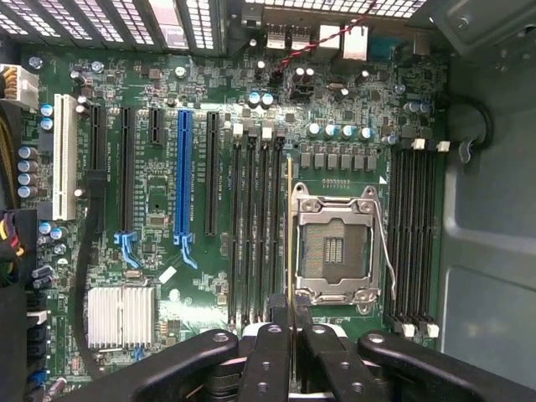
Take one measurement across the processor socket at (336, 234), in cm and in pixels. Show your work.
Real size ≈ 8.4 cm
Opposite edges: (336, 196), (336, 304)
Size in pixels = 304 − 196 = 108 px
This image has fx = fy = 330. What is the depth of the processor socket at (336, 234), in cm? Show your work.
Depth = focal length × real size ÷ size in pixels = 330 × 8.4 ÷ 108 = 25.7 cm
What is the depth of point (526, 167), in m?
0.198
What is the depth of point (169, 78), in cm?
24.2
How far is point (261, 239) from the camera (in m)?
0.250
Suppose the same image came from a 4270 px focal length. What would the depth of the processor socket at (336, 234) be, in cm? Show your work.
Depth = focal length × real size ÷ size in pixels = 4270 × 8.4 ÷ 108 = 332.1 cm
